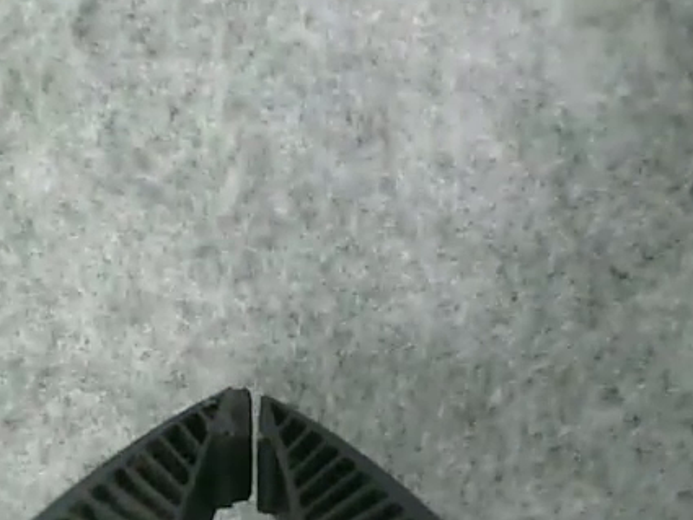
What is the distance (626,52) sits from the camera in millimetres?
148

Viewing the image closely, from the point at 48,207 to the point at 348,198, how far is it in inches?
2.29

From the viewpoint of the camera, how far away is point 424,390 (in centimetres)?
13.7

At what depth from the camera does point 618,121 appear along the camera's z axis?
14.6 centimetres

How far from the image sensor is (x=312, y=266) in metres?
0.140

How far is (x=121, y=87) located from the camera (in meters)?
0.144

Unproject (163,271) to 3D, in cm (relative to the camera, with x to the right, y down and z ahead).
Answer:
(-3.5, 0.2, 13.9)

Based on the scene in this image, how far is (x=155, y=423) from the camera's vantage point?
135 millimetres

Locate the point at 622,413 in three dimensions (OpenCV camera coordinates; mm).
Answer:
(51, 28, 138)

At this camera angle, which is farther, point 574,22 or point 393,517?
point 574,22

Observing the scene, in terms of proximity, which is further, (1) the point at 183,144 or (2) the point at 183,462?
(1) the point at 183,144

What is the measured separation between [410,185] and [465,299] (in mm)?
24

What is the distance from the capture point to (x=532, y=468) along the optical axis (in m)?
0.136

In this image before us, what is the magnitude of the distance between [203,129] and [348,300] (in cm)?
4.4

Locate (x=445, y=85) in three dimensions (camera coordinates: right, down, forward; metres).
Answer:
(0.019, -0.034, 0.146)

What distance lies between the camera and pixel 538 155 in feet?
0.474

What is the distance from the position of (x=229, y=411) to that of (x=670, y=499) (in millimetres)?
82

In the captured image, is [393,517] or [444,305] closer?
[393,517]

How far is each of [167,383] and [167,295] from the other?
0.017 meters

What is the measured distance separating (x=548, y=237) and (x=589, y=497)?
4.8 cm

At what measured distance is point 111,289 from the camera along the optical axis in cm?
13.8
